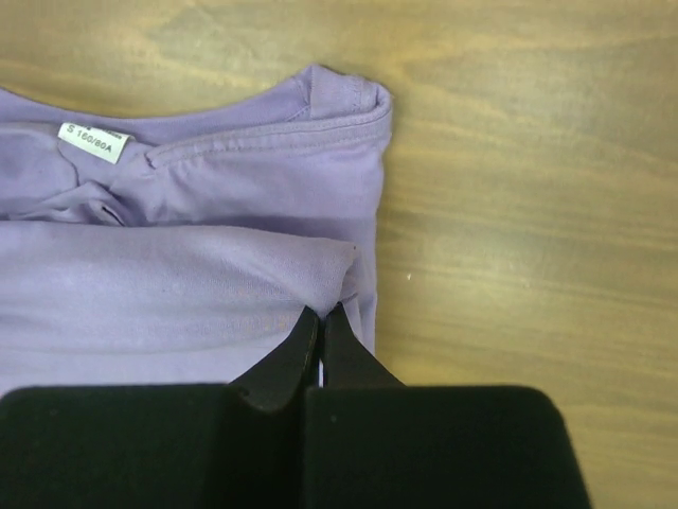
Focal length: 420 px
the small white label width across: 11 millimeters
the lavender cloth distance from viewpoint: 159 millimeters
